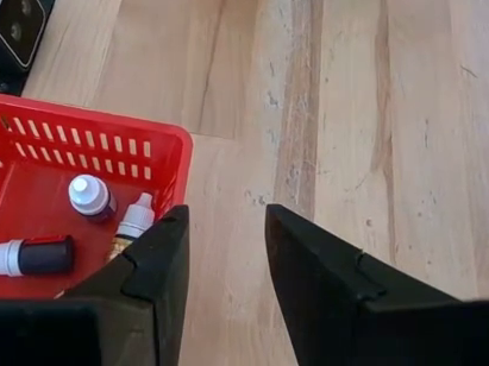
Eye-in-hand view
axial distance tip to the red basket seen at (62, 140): 8.6 centimetres
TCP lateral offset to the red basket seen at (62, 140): left by 7.4 centimetres
